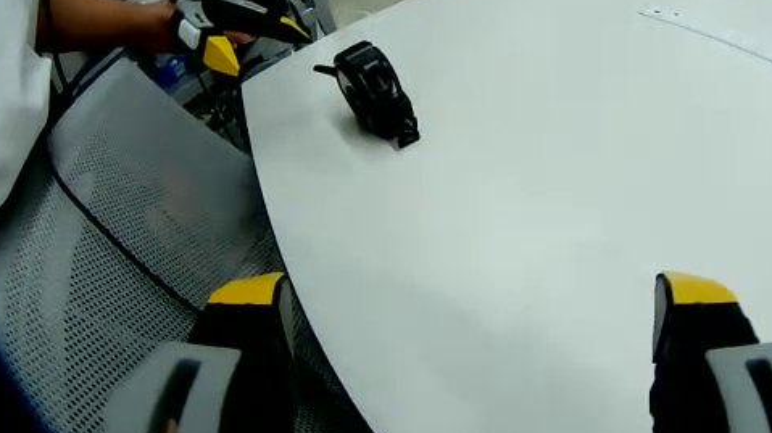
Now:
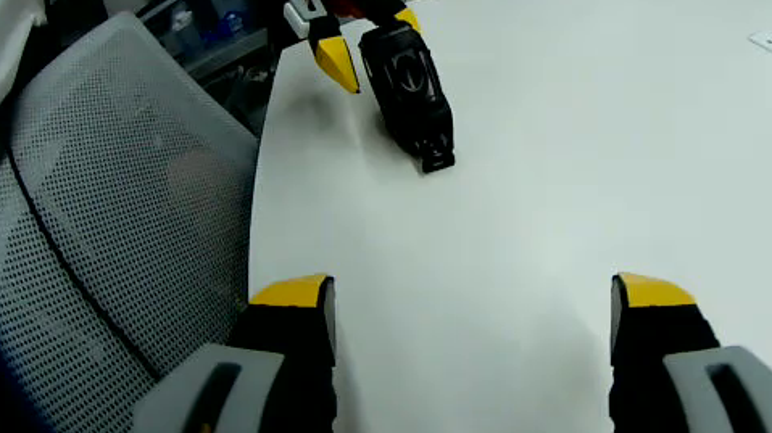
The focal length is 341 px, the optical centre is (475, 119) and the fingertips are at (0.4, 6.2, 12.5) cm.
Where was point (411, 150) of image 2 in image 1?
[384, 135]
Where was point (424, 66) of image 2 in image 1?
[388, 71]
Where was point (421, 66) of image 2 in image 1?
[386, 72]
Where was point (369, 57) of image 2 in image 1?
[345, 70]
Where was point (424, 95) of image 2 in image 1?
[390, 93]
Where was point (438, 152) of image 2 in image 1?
[408, 130]
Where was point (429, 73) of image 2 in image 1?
[392, 76]
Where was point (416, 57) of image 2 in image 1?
[381, 65]
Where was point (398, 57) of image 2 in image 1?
[369, 66]
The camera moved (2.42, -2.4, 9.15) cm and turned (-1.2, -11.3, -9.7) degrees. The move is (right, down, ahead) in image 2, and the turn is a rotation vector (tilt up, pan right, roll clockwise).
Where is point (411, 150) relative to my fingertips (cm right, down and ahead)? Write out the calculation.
In image 1: (384, 135)
Lens distortion: small
Without the rotation = (384, 135) rotated by (1.2, 11.3, 9.7) degrees = (452, 118)
Shift in x = 452 − 411 = 41 px
Pixels from centre = 452 − 475 = -23 px
Depth = (focal length × move right − pixels from centre × move ahead) ÷ shift = (341 × 2.42 − (-23) × 9.15) ÷ 41 = (825.22 − (-210.45)) ÷ 41 = 1035.67 ÷ 41 = 25.3 cm
Right of the camera = (x − centre x) × depth ÷ focal length = (411 − 475) × 25.3 ÷ 341 = -4.7 cm
Down from the camera = (y − centre y) × depth ÷ focal length = (150 − 119) × 25.3 ÷ 341 = 2.3 cm
Offset = (right, down, depth) − fingertips = (-4.7, 2.3, 25.3) − (0.4, 6.2, 12.5) = (-5.1, -3.9, 12.8) cm
If I closed now, would that point be between the fingertips? no
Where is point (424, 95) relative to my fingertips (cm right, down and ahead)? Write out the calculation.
In image 1: (390, 93)
Lens distortion: small
Without the rotation = (390, 93) rotated by (1.2, 11.3, 9.7) degrees = (465, 79)
Shift in x = 465 − 424 = 41 px
Pixels from centre = 465 − 475 = -10 px
Depth = (focal length × move right − pixels from centre × move ahead) ÷ shift = (341 × 2.42 − (-10) × 9.15) ÷ 41 = (825.22 − (-91.5)) ÷ 41 = 916.72 ÷ 41 = 22.4 cm
Right of the camera = (x − centre x) × depth ÷ focal length = (424 − 475) × 22.4 ÷ 341 = -3.4 cm
Down from the camera = (y − centre y) × depth ÷ focal length = (95 − 119) × 22.4 ÷ 341 = -1.6 cm
Offset = (right, down, depth) − fingertips = (-3.4, -1.6, 22.4) − (0.4, 6.2, 12.5) = (-3.8, -7.8, 9.9) cm
If I closed now, would that point be between the fingertips? no
